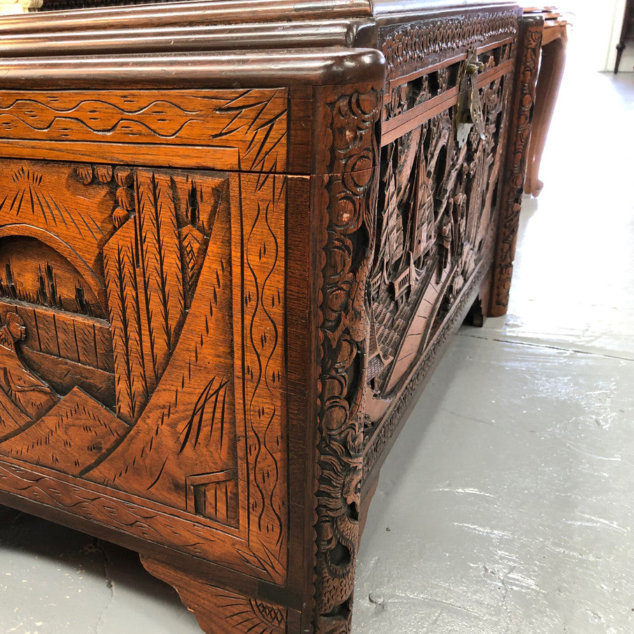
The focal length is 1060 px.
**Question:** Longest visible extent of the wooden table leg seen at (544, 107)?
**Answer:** 0.41 m

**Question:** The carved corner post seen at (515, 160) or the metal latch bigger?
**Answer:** the carved corner post

